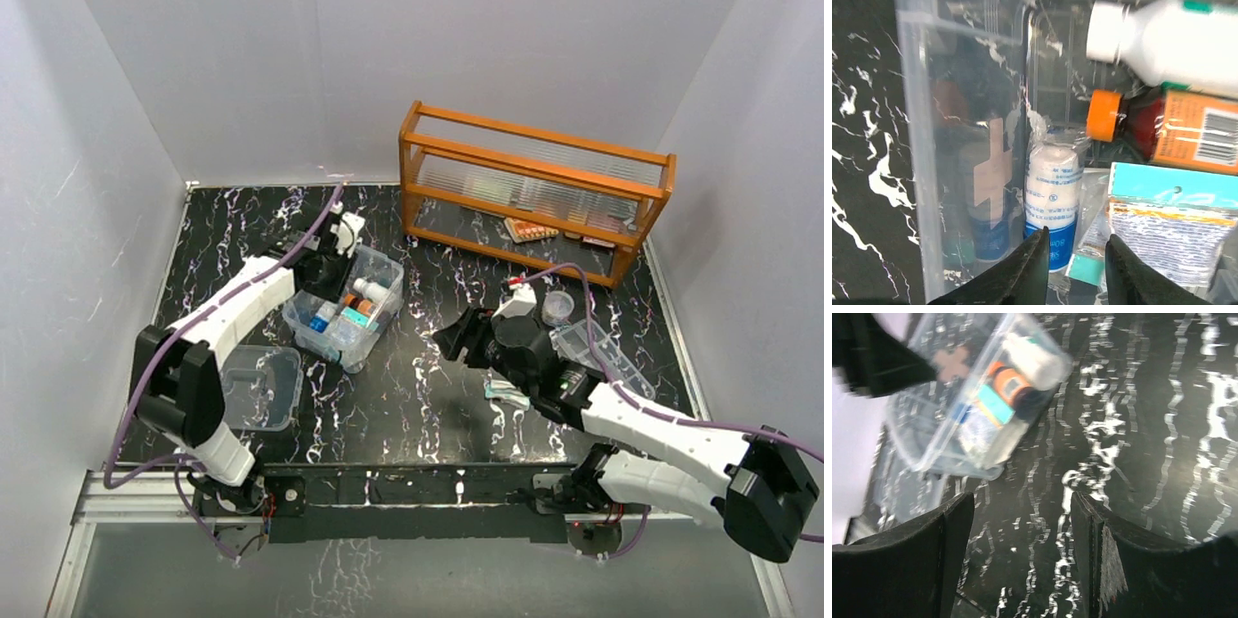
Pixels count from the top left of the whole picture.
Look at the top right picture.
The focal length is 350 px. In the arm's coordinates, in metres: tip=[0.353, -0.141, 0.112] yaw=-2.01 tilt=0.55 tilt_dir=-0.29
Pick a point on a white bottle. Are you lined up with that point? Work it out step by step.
White bottle: at (1203, 37)
Spot straight below the gripper: (1088, 186)
Gap right in the image ≈ 0.057 m
Gap up in the image ≈ 0.084 m
Image right, in the arm's axes = (cos(yaw), sin(yaw)) = (cos(-2.01), sin(-2.01)) = (-0.425, -0.905)
Image up, in the arm's axes = (-sin(yaw), cos(yaw)) = (0.905, -0.425)
Move = gap right * image right + gap up * image up = 0.057 * (-0.425, -0.905) + 0.084 * (0.905, -0.425) = (0.052, -0.087) m
Goal = tip + move = (0.353, -0.141) + (0.052, -0.087) = (0.405, -0.228) m
Distance to move = sqrt(0.052^2 + (-0.087)^2) = 0.101 m
Lined up (within 0.02 m)? 0.101 >= 0.02, so no
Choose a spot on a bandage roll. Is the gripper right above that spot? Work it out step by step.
Bandage roll: at (1050, 202)
Spot straight below the gripper: (1088, 186)
Gap right in the image ≈ -0.022 m
Gap up in the image ≈ -0.007 m
Image right, in the arm's axes = (cos(yaw), sin(yaw)) = (cos(-2.01), sin(-2.01)) = (-0.425, -0.905)
Image up, in the arm's axes = (-sin(yaw), cos(yaw)) = (0.905, -0.425)
Move = gap right * image right + gap up * image up = -0.022 * (-0.425, -0.905) + (-0.007) * (0.905, -0.425) = (0.003, 0.023) m
Goal = tip + move = (0.353, -0.141) + (0.003, 0.023) = (0.356, -0.118) m
Distance to move = sqrt(0.003^2 + 0.023^2) = 0.023 m
Lined up (within 0.02 m)? 0.023 >= 0.02, so no
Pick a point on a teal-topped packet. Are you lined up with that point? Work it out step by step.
Teal-topped packet: at (1174, 224)
Spot straight below the gripper: (1088, 186)
Gap right in the image ≈ 0.051 m
Gap up in the image ≈ -0.017 m
Image right, in the arm's axes = (cos(yaw), sin(yaw)) = (cos(-2.01), sin(-2.01)) = (-0.425, -0.905)
Image up, in the arm's axes = (-sin(yaw), cos(yaw)) = (0.905, -0.425)
Move = gap right * image right + gap up * image up = 0.051 * (-0.425, -0.905) + (-0.017) * (0.905, -0.425) = (-0.037, -0.039) m
Goal = tip + move = (0.353, -0.141) + (-0.037, -0.039) = (0.316, -0.180) m
Distance to move = sqrt((-0.037)^2 + (-0.039)^2) = 0.054 m
Lined up (within 0.02 m)? 0.054 >= 0.02, so no
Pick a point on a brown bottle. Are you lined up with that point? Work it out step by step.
Brown bottle: at (1194, 139)
Spot straight below the gripper: (1088, 186)
Gap right in the image ≈ 0.057 m
Gap up in the image ≈ 0.033 m
Image right, in the arm's axes = (cos(yaw), sin(yaw)) = (cos(-2.01), sin(-2.01)) = (-0.425, -0.905)
Image up, in the arm's axes = (-sin(yaw), cos(yaw)) = (0.905, -0.425)
Move = gap right * image right + gap up * image up = 0.057 * (-0.425, -0.905) + 0.033 * (0.905, -0.425) = (0.006, -0.066) m
Goal = tip + move = (0.353, -0.141) + (0.006, -0.066) = (0.359, -0.207) m
Distance to move = sqrt(0.006^2 + (-0.066)^2) = 0.066 m
Lined up (within 0.02 m)? 0.066 >= 0.02, so no
